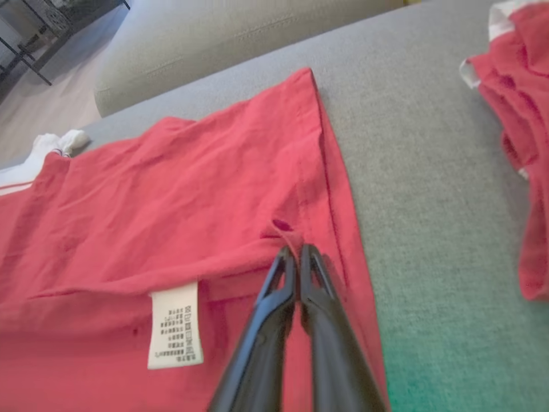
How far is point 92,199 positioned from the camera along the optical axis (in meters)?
0.23

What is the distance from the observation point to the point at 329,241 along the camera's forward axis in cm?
13.7

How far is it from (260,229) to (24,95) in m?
2.46

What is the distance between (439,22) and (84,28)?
108.75 inches

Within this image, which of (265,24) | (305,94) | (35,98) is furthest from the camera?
(35,98)

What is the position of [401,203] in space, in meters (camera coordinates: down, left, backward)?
(-0.001, -0.065, -0.140)

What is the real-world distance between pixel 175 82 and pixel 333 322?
0.51 m

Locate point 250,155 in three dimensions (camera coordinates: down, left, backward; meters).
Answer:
(-0.032, 0.015, -0.186)

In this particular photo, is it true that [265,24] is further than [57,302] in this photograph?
Yes

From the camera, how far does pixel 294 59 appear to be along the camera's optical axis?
10.42 inches

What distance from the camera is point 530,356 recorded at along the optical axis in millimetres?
92

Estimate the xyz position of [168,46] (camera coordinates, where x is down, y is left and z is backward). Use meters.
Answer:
(-0.256, 0.170, -0.480)

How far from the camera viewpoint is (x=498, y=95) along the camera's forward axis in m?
0.12

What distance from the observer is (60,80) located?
1.77 meters

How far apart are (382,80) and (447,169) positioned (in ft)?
0.29

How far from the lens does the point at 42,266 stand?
0.679 ft

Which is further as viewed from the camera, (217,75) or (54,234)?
(217,75)

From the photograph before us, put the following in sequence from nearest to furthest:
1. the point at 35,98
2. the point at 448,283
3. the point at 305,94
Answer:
the point at 448,283
the point at 305,94
the point at 35,98

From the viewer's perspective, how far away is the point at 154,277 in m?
0.13

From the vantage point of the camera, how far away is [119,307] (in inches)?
5.74

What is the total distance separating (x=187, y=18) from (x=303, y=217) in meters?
0.48

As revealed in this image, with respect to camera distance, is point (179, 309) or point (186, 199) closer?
point (179, 309)

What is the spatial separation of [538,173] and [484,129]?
0.07m
